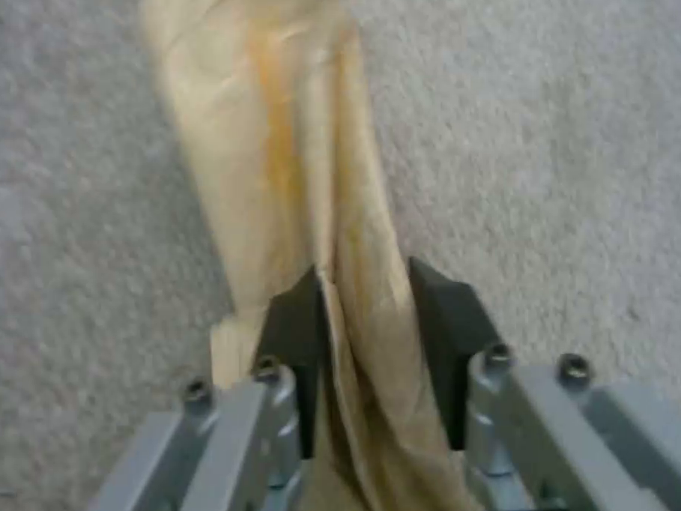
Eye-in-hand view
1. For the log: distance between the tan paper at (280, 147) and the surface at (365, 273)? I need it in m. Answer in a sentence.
They're about 0.047 m apart.
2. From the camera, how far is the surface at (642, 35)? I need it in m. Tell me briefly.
0.287 m, roughly.
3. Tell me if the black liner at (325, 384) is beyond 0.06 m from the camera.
The camera can't see the black liner from here.
